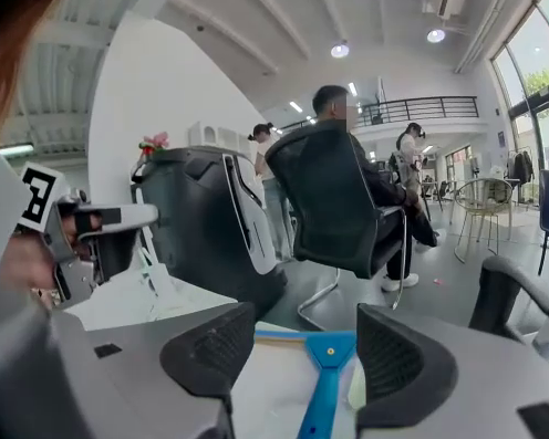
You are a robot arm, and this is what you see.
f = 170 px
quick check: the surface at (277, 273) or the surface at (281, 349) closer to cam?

the surface at (281, 349)

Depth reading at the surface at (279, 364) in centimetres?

23.8 cm

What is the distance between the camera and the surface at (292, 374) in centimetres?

21.7 cm

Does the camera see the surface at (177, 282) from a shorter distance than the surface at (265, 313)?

yes

